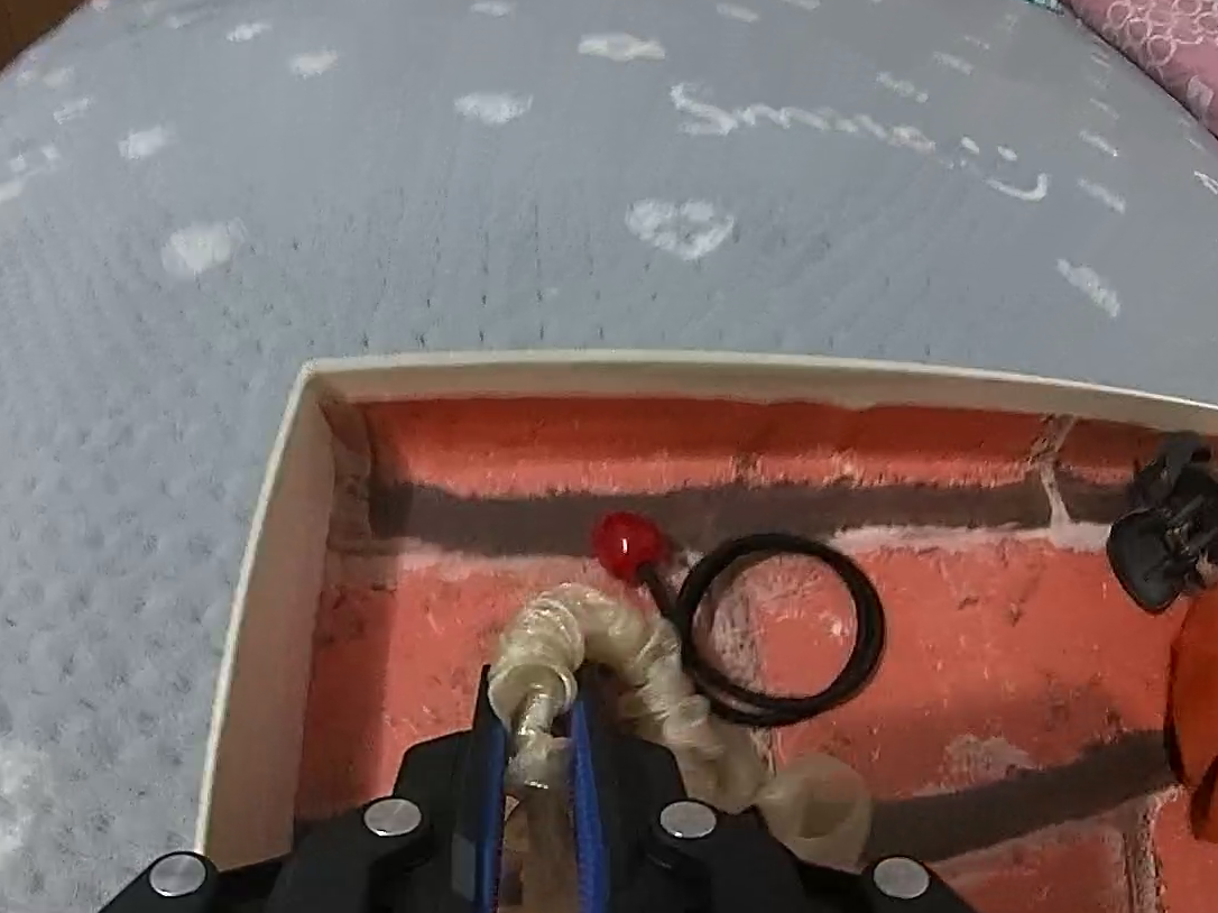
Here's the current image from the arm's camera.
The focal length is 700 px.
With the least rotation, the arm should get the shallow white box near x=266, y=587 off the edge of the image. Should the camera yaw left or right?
Right.
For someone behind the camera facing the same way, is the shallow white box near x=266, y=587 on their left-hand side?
Yes.
